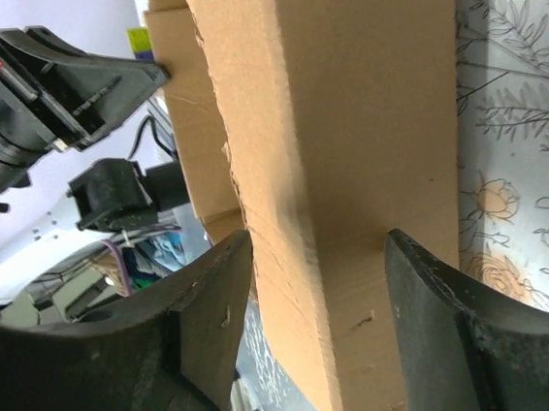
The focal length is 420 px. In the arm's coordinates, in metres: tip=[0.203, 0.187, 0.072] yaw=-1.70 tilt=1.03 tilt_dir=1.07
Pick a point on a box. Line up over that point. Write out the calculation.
Box: pixel (314, 124)
Spot straight below the gripper: (317, 234)
Gap right in the image ≈ 0.000 m
Gap up in the image ≈ 0.043 m
Image right, in the arm's axes = (cos(yaw), sin(yaw)) = (cos(-1.70), sin(-1.70)) = (-0.129, -0.992)
Image up, in the arm's axes = (-sin(yaw), cos(yaw)) = (0.992, -0.129)
Move = gap right · image right + gap up · image up = 0.000 · (-0.129, -0.992) + 0.043 · (0.992, -0.129) = (0.043, -0.006) m
Goal = tip + move = (0.203, 0.187) + (0.043, -0.006) = (0.246, 0.181) m
Distance to move = √(0.043² + (-0.006)²) = 0.043 m
Lined up before moving (within 0.02 m)? 0.043 ≥ 0.02, so no
